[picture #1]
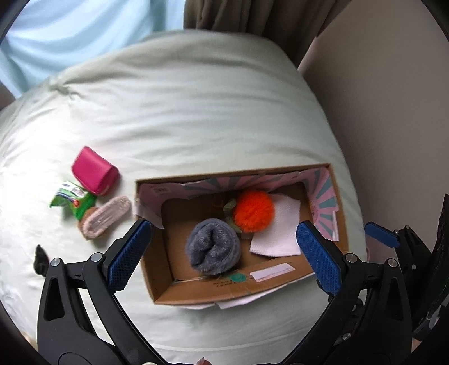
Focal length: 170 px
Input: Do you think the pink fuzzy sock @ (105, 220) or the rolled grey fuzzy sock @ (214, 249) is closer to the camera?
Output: The rolled grey fuzzy sock
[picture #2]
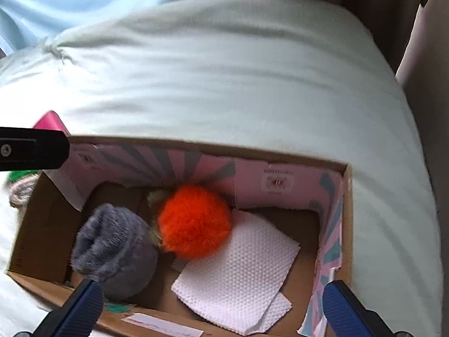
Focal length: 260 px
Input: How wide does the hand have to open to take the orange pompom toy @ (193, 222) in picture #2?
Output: ~2.6 in
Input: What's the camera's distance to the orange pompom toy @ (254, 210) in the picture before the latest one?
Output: ~9.6 in
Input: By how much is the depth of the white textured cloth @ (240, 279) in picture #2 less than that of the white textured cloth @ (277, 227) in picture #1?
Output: 2.0 in
